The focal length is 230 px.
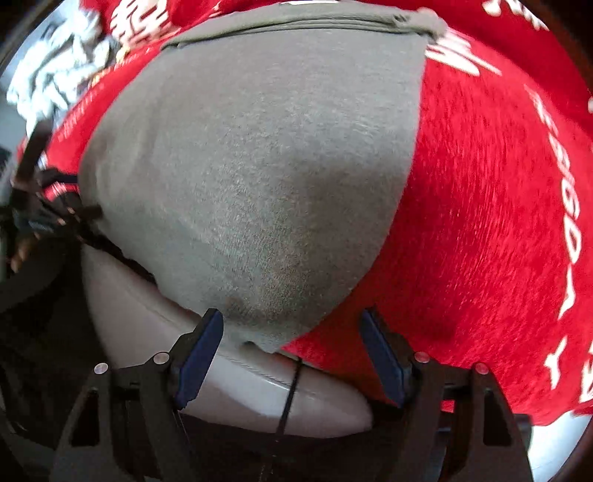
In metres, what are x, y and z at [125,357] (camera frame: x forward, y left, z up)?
(0.147, 0.149, -0.093)

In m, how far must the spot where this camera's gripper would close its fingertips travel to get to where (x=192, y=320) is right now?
0.072

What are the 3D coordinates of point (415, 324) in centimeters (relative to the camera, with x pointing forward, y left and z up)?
(10.6, -6.6, -3.9)

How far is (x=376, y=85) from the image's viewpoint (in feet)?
0.339

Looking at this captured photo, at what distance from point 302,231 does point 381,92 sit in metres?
0.096

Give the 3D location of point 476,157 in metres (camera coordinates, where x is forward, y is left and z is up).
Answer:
(0.085, -0.098, 0.051)

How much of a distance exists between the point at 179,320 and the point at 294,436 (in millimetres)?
110

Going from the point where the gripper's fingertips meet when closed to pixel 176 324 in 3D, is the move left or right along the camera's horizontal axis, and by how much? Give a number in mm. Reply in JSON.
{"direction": "left", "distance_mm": 83}

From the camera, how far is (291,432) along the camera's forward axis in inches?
4.35

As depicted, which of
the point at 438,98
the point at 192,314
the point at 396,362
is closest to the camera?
the point at 396,362

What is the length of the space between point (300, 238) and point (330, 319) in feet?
0.156

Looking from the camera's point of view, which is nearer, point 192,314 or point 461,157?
point 461,157

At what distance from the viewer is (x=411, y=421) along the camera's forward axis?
45mm

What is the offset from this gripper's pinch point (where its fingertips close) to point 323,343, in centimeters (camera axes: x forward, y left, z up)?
(-0.8, -1.6, -1.5)

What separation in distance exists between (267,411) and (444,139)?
0.614 feet

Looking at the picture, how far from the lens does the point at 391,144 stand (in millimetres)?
101

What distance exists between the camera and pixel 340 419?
0.107 metres

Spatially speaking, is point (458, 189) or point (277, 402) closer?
point (458, 189)

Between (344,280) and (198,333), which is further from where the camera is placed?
(344,280)

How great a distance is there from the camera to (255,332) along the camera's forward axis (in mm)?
130

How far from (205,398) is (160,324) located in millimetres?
63

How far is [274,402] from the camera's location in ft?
0.387

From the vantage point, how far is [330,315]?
0.121 meters

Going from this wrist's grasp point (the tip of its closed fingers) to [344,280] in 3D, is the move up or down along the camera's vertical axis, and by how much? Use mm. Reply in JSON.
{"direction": "up", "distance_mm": 22}

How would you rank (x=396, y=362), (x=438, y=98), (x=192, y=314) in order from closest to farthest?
(x=396, y=362) < (x=438, y=98) < (x=192, y=314)

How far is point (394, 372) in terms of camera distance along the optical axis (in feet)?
0.231
